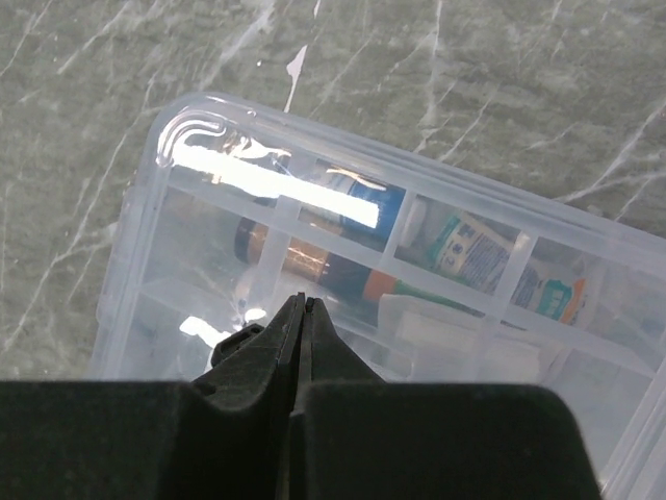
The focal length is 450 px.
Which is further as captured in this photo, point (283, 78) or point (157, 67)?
point (157, 67)

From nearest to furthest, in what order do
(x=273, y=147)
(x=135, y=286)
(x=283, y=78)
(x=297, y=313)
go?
(x=297, y=313) → (x=273, y=147) → (x=135, y=286) → (x=283, y=78)

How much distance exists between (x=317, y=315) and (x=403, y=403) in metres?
0.090

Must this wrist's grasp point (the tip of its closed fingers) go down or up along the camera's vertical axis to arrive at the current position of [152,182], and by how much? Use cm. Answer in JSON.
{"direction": "up", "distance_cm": 4.6}

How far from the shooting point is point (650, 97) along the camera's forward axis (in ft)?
0.812

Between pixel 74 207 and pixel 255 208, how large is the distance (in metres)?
0.253

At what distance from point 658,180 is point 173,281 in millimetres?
261

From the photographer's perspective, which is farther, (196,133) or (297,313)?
(196,133)

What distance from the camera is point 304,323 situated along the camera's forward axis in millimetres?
117

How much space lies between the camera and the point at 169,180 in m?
0.185

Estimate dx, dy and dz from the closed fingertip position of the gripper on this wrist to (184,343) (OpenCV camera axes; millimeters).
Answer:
(-57, 24, 51)

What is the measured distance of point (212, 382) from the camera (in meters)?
0.077

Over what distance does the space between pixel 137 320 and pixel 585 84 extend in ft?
0.875

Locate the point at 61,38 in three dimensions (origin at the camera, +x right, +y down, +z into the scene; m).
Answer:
(-0.210, -0.164, 0.340)

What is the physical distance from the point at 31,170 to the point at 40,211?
35 mm

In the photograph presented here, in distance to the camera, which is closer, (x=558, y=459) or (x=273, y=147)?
(x=558, y=459)

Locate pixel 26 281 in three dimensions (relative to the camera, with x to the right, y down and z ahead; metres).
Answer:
(-0.264, 0.027, 0.379)

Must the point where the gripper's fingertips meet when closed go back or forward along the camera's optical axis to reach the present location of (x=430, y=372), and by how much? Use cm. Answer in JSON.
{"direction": "forward", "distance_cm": 2.5}

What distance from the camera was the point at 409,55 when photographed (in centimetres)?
27.7

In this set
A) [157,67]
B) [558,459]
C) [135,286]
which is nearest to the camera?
[558,459]

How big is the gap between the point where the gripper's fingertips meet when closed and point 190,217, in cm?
6.9

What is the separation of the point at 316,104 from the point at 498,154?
0.119 metres

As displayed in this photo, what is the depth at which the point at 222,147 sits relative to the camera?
0.176 metres

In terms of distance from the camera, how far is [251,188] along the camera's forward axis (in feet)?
0.580

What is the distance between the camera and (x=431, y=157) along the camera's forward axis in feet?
0.926

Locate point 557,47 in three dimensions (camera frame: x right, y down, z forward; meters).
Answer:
(0.127, -0.115, 0.256)

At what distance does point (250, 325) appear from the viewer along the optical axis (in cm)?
18.5
